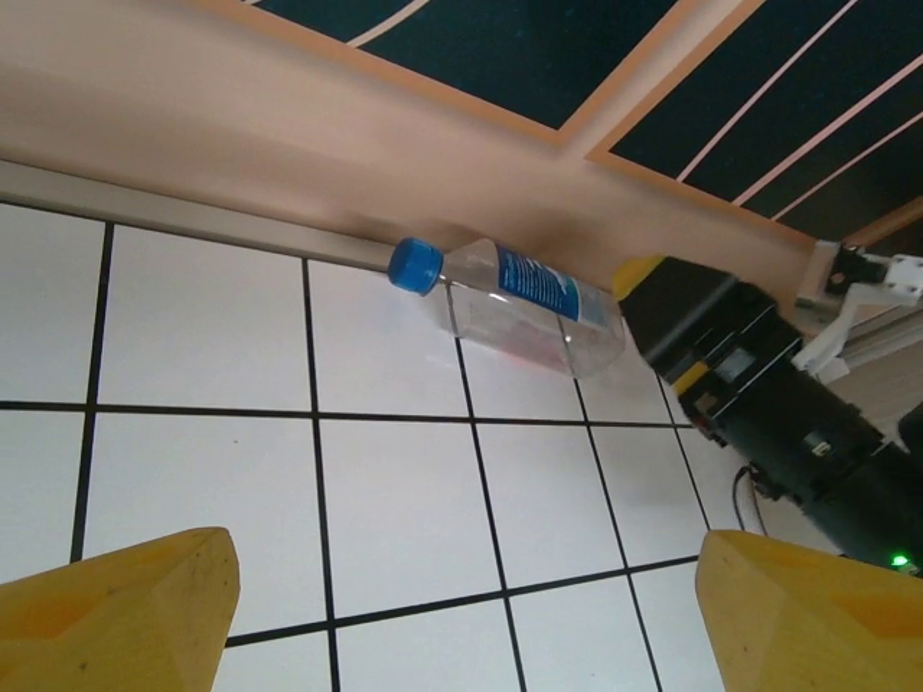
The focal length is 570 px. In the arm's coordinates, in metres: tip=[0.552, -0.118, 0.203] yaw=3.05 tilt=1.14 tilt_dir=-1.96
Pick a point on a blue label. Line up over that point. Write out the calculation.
Blue label: pixel (527, 280)
Spot straight below the gripper: (208, 656)
Offset right in the picture ≈ 0.129 m
Offset up in the picture ≈ 0.214 m
Picture right, in the arm's axes = (cos(yaw), sin(yaw)) = (cos(3.05), sin(3.05)) = (-0.996, 0.091)
Picture up, in the arm's axes = (-sin(yaw), cos(yaw)) = (-0.091, -0.996)
Move = offset right · picture right + offset up · picture up = 0.129 · (-0.996, 0.091) + 0.214 · (-0.091, -0.996) = (-0.148, -0.201) m
New position = tip + move = (0.552, -0.118) + (-0.148, -0.201) = (0.404, -0.319) m
Length of the move = √((-0.148)² + (-0.201)²) = 0.250 m
Lined up to begin with (within 0.02 m)? 0.250 ≥ 0.02, so no
